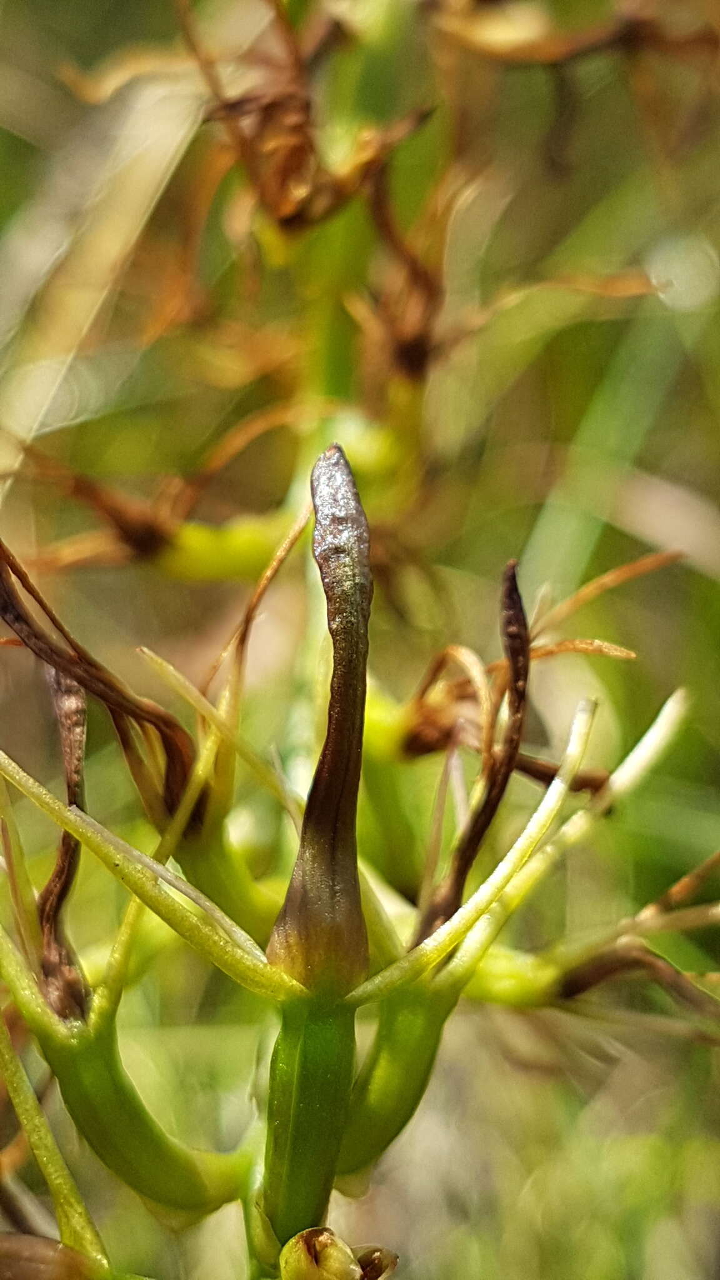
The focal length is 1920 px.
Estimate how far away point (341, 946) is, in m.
0.056
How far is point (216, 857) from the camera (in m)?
0.064
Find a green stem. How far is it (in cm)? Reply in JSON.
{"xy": [306, 1114], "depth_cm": 5.6}
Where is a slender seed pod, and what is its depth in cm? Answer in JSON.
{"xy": [333, 790], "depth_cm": 5.5}
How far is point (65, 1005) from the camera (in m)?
0.059
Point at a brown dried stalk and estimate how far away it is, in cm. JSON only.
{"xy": [499, 764], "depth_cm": 6.2}
